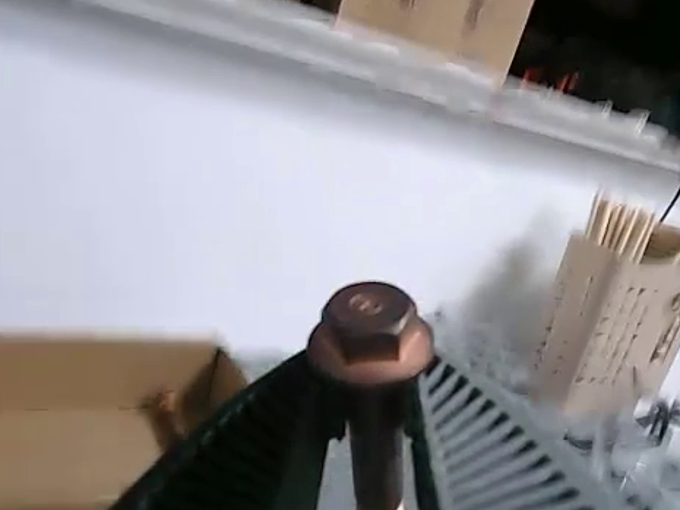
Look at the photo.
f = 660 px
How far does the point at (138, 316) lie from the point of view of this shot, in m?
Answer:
0.506
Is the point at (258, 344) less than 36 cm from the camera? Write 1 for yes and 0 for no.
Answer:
0
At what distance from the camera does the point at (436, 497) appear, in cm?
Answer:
9.1
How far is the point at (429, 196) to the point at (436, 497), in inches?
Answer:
20.4
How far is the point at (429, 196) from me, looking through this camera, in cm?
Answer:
59.8
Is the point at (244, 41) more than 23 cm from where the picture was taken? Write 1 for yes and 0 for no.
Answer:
1
